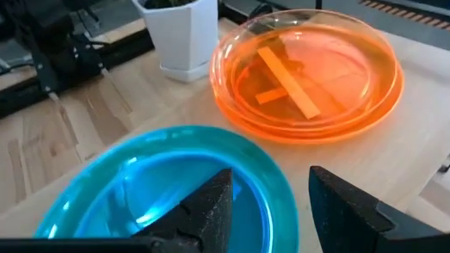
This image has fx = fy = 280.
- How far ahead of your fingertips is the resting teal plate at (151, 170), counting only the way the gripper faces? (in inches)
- Around 3.1 in
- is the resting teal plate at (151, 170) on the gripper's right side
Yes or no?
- No
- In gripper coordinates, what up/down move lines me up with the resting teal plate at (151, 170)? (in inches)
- Down: 1.6 in
